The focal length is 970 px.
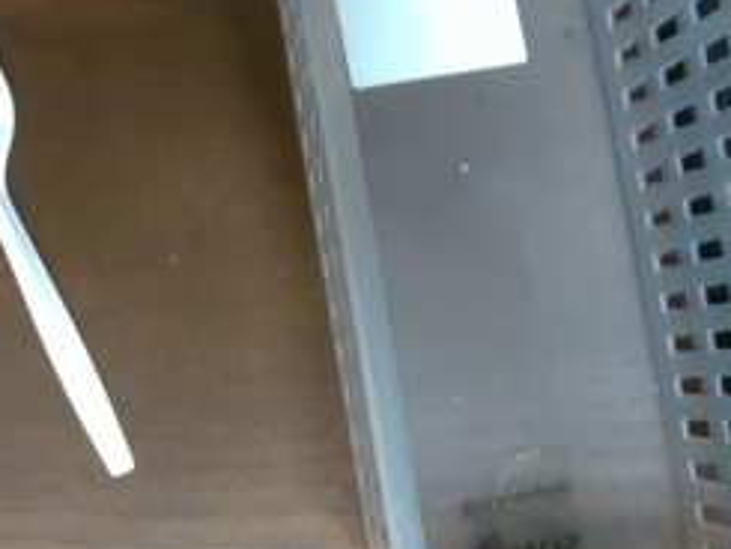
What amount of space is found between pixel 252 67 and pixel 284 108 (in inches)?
0.71

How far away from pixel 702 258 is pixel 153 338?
16.9cm

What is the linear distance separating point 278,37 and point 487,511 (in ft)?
0.563

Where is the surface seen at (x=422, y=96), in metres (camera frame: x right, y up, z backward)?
(0.017, 0.059, -0.340)

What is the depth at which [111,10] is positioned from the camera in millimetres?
321

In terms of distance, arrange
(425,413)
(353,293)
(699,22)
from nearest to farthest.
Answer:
(353,293)
(699,22)
(425,413)

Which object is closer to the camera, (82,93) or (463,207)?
(82,93)

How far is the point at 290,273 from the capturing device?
1.066 ft

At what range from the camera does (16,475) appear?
29.6cm

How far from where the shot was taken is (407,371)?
0.328 m

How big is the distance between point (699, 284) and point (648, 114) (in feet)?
0.185

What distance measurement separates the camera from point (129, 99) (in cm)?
31.8

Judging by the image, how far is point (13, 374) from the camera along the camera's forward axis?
29.9 cm

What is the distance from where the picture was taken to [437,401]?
330 millimetres

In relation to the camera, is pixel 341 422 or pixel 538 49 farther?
pixel 538 49

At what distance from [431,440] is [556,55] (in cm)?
13.7

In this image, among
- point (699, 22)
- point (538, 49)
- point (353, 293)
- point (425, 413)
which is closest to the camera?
point (353, 293)

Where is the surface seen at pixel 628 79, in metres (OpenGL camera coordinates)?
(0.081, 0.063, -0.342)

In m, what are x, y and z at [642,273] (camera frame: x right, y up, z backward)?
(0.088, 0.000, -0.347)

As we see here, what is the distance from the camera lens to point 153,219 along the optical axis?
1.037ft

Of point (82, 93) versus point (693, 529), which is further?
point (693, 529)

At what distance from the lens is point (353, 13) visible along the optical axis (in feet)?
1.107

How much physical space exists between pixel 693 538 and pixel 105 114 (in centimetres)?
23.6
